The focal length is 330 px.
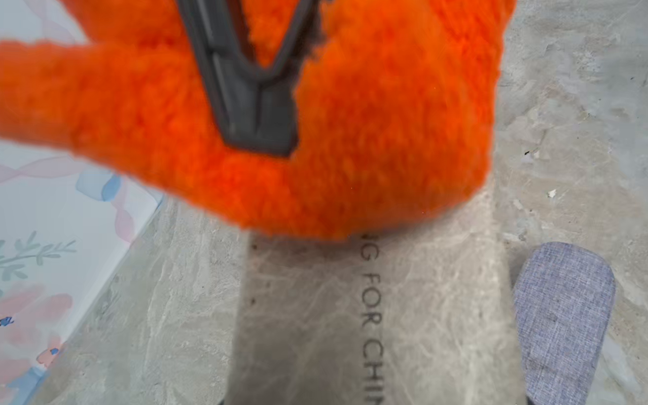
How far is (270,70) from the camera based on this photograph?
0.063 meters

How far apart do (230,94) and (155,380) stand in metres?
0.415

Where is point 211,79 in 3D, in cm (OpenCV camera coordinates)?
(-2.0, -2.2, 6.6)

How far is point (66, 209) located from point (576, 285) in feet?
1.976

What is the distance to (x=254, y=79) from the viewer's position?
0.065 m

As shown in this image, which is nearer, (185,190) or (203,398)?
(185,190)

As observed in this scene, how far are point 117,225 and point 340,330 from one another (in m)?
0.576

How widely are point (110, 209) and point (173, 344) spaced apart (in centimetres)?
24.6

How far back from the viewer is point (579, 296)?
197mm

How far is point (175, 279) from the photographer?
46.0 cm

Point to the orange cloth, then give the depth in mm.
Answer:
(369, 131), 55 mm

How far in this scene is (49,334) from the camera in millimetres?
518

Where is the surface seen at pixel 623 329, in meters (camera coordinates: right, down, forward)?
(0.209, 0.084, 0.201)

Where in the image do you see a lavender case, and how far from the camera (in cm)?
[565, 311], 19.7 cm

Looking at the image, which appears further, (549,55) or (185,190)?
(549,55)

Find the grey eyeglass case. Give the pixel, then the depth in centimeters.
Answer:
[369, 337], 6.9 centimeters

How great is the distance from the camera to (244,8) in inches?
2.57

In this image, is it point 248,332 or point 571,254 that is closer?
point 248,332

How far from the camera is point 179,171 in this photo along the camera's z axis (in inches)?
2.68

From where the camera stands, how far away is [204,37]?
6.5cm
